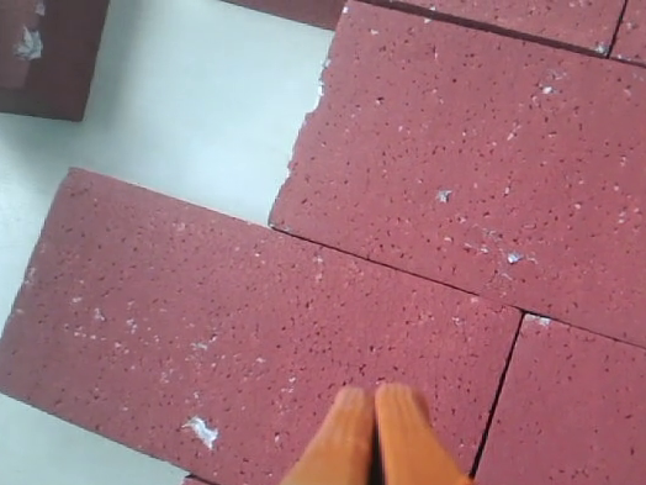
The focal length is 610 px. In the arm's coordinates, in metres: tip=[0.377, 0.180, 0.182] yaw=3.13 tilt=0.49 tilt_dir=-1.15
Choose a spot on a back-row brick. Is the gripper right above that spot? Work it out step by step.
Back-row brick: pixel (260, 321)
Where the gripper would land: (446, 372)
Gap right in the image ≈ -0.087 m
Gap up in the image ≈ 0.021 m
Image right, in the arm's axes = (cos(yaw), sin(yaw)) = (cos(3.13), sin(3.13)) = (-1.000, 0.012)
Image up, in the arm's axes = (-sin(yaw), cos(yaw)) = (-0.012, -1.000)
Move = gap right × image right + gap up × image up = -0.087 × (-1.000, 0.012) + 0.021 × (-0.012, -1.000) = (0.087, -0.022) m
New position = tip + move = (0.377, 0.180) + (0.087, -0.022) = (0.464, 0.158) m
Length of the move = √(0.087² + (-0.022)²) = 0.090 m
Lined up (within 0.02 m)? 0.090 ≥ 0.02, so no
